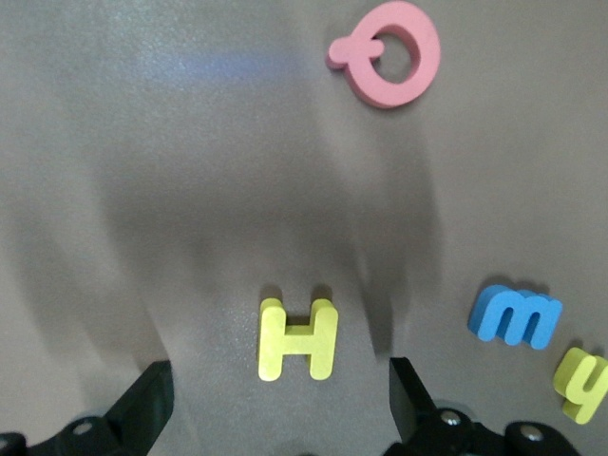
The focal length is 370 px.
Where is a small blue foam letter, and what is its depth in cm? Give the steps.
Pixel: (514, 315)
Endpoints: (473, 309), (556, 325)
Apparent size = sqrt((556 - 473)^2 + (325 - 309)^2) = 85 px
Actual size ≈ 3.8 cm
Depth = focal length * actual size / apparent size = 370 * 3.8 / 85 = 16.5 cm
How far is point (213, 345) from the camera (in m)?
0.145
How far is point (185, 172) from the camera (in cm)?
12.9
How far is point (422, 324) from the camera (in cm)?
15.8
